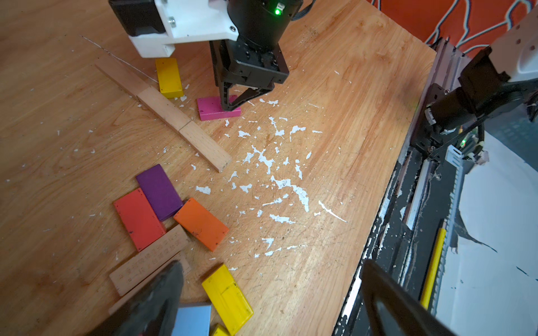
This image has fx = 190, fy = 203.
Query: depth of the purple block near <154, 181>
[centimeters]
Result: 22.9 cm
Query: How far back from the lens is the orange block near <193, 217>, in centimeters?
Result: 22.5 cm
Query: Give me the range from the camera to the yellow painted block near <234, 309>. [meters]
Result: 0.202 m
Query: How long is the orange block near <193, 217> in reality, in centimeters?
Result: 6.1 cm
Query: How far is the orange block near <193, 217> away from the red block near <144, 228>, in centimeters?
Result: 5.2 cm
